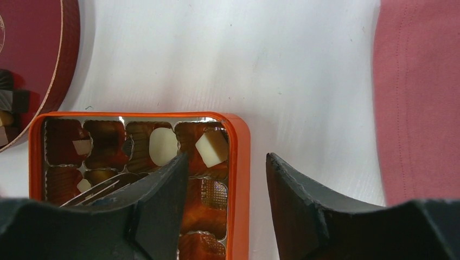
my fingertips and the chocolate located at 13,97: how far apart? Use a full sentence.
Answer:
From the fingertips, the distance to the chocolate located at 13,97 comes to 265 mm.
Is the red plate located at 39,23 at a distance of less than 400 mm from the tips of the gripper fingers? Yes or no?
Answer:
yes
Tell me how much farther the gripper must advance to line up with the orange box located at 225,122. Use a full sentence.
Answer:
Looking down the gripper's axis, the fingertips are behind the orange box located at 225,122 by 22 mm.
